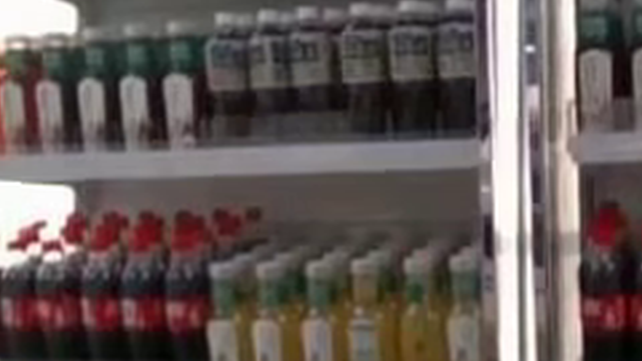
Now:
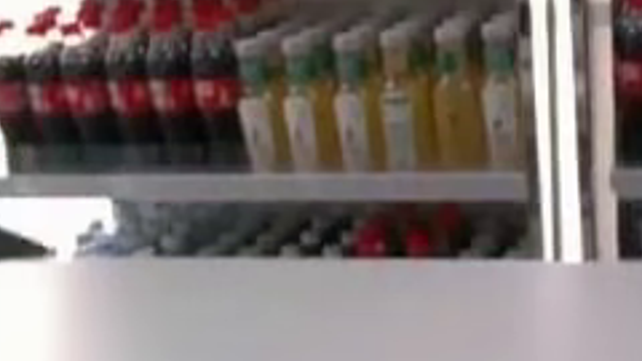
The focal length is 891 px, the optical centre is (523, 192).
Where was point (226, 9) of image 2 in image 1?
[206, 231]
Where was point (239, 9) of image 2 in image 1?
[219, 231]
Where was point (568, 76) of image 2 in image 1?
[533, 307]
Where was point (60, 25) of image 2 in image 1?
[42, 241]
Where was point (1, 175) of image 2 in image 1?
out of view
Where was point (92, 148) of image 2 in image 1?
out of view
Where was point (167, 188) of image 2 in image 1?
out of view
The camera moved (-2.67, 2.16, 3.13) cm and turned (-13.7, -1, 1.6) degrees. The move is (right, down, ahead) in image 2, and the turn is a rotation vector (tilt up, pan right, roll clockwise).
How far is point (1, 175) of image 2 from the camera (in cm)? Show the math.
Match in image 1: out of view, so can't triangulate
Estimated depth ~ 139.0 cm
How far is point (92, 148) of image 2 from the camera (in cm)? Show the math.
Match in image 1: out of view, so can't triangulate
Estimated depth ~ 135.8 cm
